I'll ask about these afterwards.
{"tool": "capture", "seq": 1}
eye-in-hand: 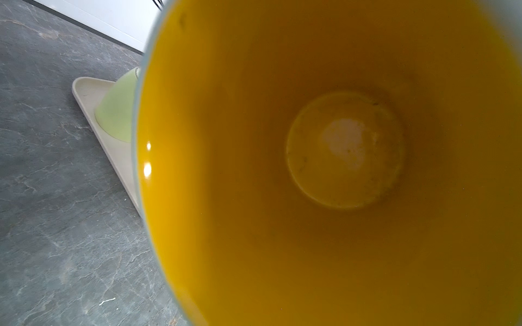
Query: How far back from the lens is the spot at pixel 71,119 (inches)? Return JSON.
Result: {"answer_in": 10.7}
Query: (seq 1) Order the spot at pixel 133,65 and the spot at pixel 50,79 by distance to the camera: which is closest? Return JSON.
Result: {"answer": "spot at pixel 50,79"}
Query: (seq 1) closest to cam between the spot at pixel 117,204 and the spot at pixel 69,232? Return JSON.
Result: {"answer": "spot at pixel 69,232"}
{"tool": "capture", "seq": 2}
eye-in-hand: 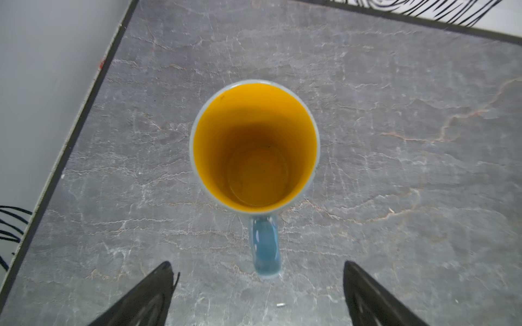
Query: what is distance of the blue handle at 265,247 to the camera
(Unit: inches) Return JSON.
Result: {"answer_in": 4.6}
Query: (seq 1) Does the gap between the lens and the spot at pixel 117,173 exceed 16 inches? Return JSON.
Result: {"answer": false}
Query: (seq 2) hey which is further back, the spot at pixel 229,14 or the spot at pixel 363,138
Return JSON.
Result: {"answer": "spot at pixel 229,14"}
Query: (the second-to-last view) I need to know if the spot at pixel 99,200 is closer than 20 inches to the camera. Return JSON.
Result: {"answer": true}
